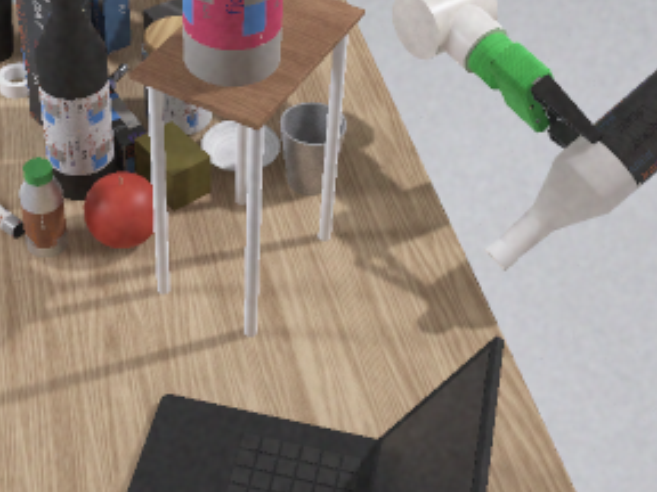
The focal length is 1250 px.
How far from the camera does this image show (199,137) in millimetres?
1489

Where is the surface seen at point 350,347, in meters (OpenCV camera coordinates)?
(0.020, 0.101, 1.284)

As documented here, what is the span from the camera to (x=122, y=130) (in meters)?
1.418

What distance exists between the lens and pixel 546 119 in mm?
1350

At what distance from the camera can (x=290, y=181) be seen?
4.685ft

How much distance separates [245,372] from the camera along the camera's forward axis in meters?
1.253

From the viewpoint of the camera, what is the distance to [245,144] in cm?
135.0

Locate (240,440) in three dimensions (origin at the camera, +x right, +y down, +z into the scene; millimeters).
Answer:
(-83, 180, 1183)

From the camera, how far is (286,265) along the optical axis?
135.6 centimetres

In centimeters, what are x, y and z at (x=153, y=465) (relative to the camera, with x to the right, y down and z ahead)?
(-16.1, 20.1, 115.7)

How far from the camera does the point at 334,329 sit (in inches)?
51.15

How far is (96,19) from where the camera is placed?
1561mm
